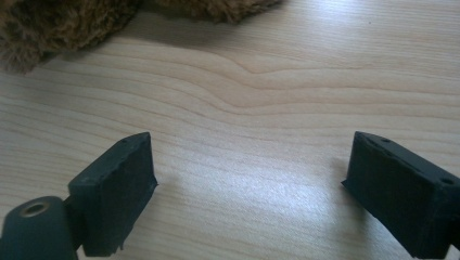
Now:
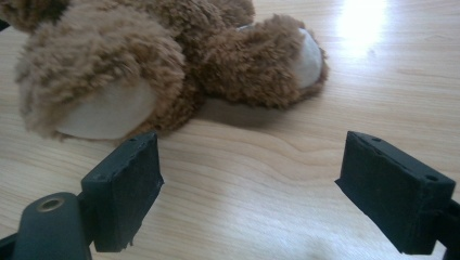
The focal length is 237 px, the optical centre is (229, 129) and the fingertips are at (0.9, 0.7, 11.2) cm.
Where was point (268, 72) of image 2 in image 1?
out of view
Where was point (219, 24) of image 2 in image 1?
out of view
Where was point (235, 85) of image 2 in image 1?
out of view
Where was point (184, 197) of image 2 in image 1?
[93, 132]
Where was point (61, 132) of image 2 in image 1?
out of view
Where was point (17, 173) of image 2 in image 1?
out of view
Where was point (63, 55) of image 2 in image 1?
out of view
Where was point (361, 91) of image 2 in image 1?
[336, 2]
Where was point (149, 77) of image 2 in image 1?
out of view
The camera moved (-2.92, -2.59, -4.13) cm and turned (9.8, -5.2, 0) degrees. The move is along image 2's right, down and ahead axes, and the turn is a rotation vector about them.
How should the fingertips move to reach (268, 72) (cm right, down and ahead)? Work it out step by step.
Same point in image 1: out of view, so can't triangulate
Estimated depth ~ 17.4 cm
Right of the camera = (x - centre x) * depth / focal length = (268 - 229) * 17.4 / 237 = 2.9 cm
Down from the camera = (y - centre y) * depth / focal length = (72 - 129) * 17.4 / 237 = -4.2 cm
Offset = (right, down, depth) - fingertips = (2.9, -4.2, 17.4) - (0.9, 0.7, 11.2) = (2.0, -4.9, 6.2) cm
Between the fingers? no
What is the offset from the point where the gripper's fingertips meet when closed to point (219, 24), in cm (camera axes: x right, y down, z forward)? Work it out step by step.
Same point in image 1: out of view, so can't triangulate
Estimated depth ~ 19.6 cm
Right of the camera = (x - centre x) * depth / focal length = (219 - 229) * 19.6 / 237 = -0.8 cm
Down from the camera = (y - centre y) * depth / focal length = (24 - 129) * 19.6 / 237 = -8.7 cm
Offset = (right, down, depth) - fingertips = (-0.8, -8.7, 19.6) - (0.9, 0.7, 11.2) = (-1.7, -9.4, 8.4) cm
Between the fingers? no
